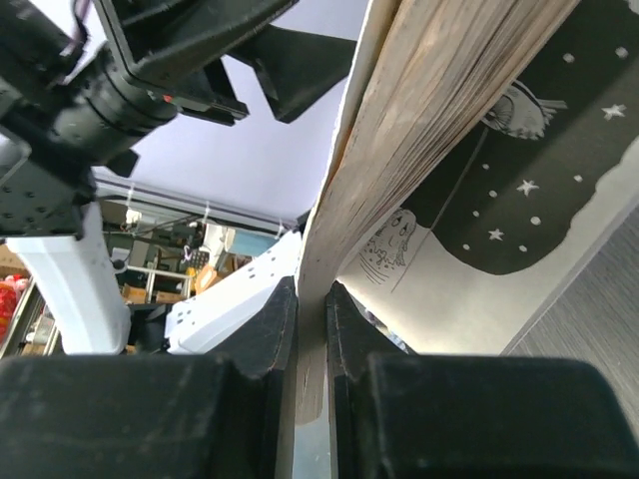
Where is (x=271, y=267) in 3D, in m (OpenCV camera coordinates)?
(-0.051, 0.029, 0.399)

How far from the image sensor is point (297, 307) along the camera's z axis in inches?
4.51

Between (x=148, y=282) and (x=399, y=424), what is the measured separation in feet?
14.992

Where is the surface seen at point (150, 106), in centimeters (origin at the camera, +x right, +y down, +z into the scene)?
(-10.6, -8.3, 24.1)

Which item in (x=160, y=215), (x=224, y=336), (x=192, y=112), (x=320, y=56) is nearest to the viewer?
(x=192, y=112)

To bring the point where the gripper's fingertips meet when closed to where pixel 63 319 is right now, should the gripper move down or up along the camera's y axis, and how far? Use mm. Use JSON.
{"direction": "down", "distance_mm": 60}

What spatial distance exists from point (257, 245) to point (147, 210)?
28.6 cm

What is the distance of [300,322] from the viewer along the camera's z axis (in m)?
0.121

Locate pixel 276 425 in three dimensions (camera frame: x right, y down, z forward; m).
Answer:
(-0.007, 0.030, 0.063)

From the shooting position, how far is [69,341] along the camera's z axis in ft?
1.299

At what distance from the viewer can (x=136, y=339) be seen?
1.472 ft

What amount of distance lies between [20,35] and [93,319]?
0.262 m

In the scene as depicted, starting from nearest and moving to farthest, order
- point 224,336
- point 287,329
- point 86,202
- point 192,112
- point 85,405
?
point 85,405 → point 287,329 → point 192,112 → point 86,202 → point 224,336

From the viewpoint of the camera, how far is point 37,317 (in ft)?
11.712

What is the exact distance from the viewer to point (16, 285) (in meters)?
3.536

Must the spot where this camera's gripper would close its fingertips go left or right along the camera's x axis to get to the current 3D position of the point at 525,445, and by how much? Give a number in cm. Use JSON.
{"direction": "right", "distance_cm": 1.9}

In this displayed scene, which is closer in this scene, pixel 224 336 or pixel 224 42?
pixel 224 42

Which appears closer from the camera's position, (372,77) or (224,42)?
(372,77)

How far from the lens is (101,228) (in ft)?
1.132

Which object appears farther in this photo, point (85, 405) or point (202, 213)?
point (202, 213)

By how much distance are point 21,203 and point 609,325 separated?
0.417 meters

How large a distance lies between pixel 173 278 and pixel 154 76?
15.174 feet

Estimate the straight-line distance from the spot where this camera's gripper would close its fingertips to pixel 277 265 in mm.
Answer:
248

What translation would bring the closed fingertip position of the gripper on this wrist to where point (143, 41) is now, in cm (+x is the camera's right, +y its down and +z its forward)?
(-7.8, -10.7, 2.6)

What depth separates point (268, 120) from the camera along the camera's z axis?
0.627m

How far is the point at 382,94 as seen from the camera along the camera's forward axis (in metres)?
0.100

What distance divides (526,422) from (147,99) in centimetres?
25.8
